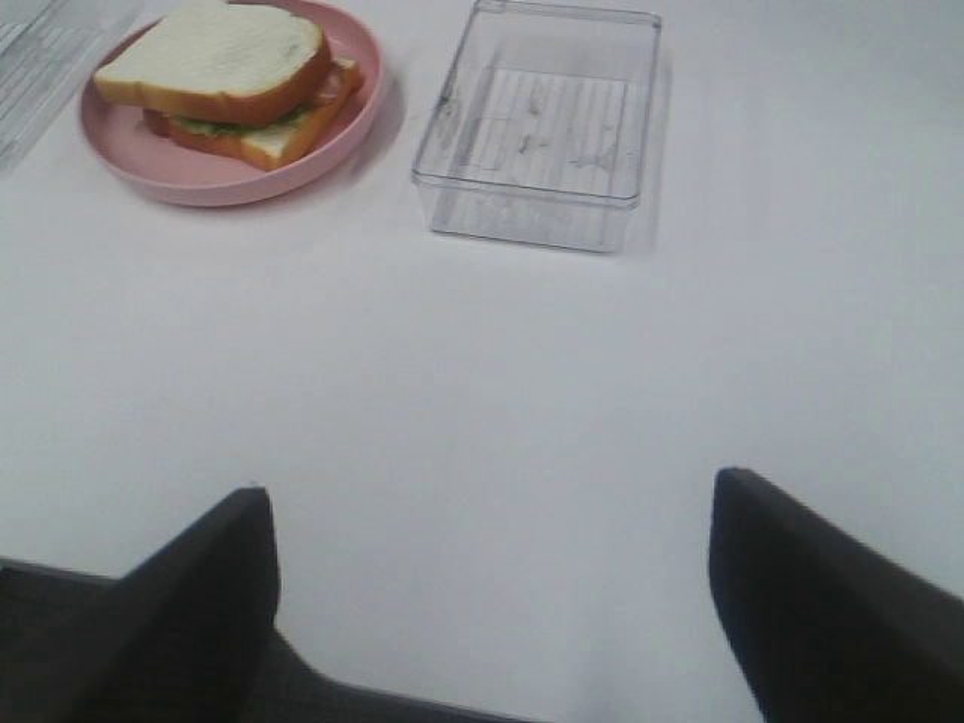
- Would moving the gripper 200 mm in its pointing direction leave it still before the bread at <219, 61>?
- Yes.
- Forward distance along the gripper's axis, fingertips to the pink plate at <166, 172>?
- 40.1 cm.
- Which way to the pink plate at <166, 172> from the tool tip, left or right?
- Left.
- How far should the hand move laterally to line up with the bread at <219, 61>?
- Left: 15.7 cm.
